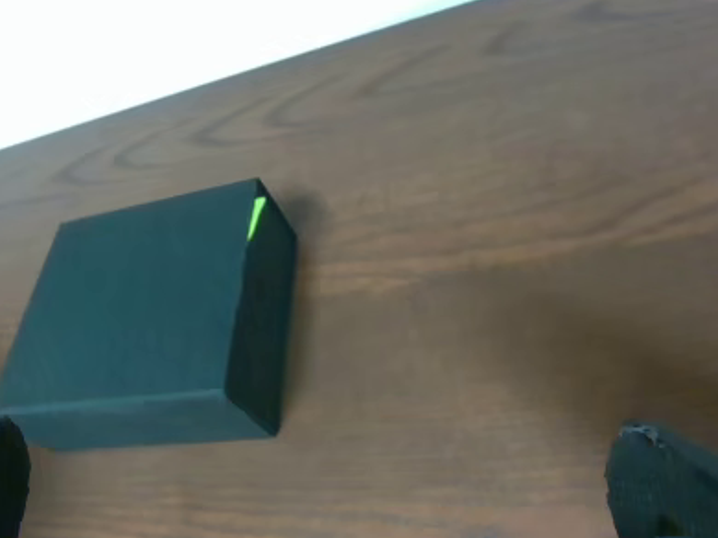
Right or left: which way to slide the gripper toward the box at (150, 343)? Left
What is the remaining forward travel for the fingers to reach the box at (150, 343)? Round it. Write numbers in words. Twenty-eight centimetres
